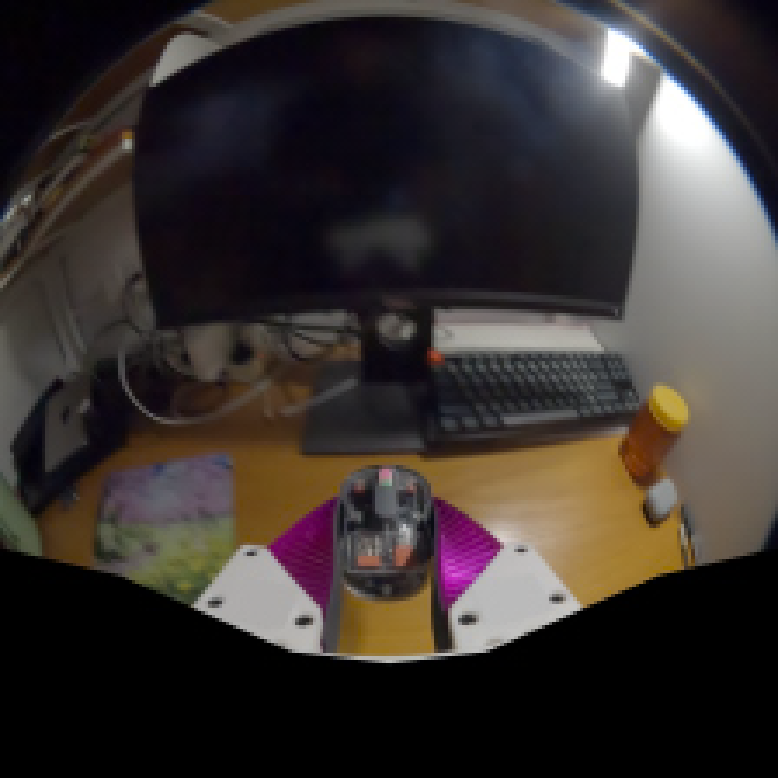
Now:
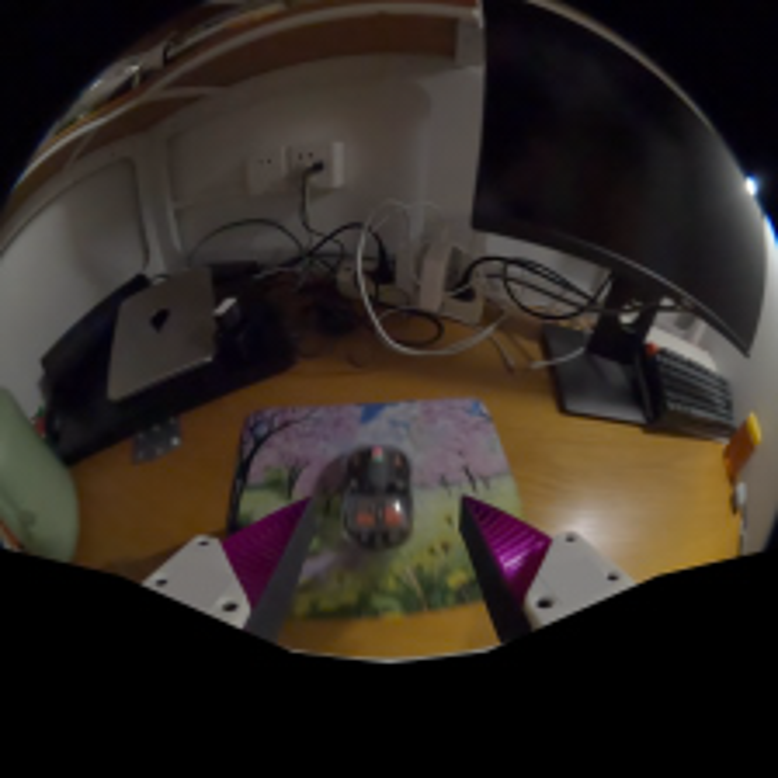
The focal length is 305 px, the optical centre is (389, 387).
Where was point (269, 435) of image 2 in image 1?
[111, 490]
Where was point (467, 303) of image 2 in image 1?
[241, 365]
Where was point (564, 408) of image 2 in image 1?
[303, 449]
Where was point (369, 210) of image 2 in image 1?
hidden
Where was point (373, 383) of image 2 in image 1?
[165, 448]
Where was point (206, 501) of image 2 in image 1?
[88, 530]
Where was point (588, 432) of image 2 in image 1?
[329, 469]
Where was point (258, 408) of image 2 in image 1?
[110, 472]
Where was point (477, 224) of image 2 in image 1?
[160, 326]
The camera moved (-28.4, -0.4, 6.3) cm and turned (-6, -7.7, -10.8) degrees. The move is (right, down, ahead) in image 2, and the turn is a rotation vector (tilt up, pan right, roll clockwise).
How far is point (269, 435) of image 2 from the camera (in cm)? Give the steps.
Same point in image 1: (111, 490)
Lens distortion: too large to triangulate
Depth ≈ 29.3 cm
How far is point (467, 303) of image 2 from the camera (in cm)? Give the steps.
Same point in image 1: (241, 365)
Lens distortion: too large to triangulate
Depth ≈ 43.8 cm
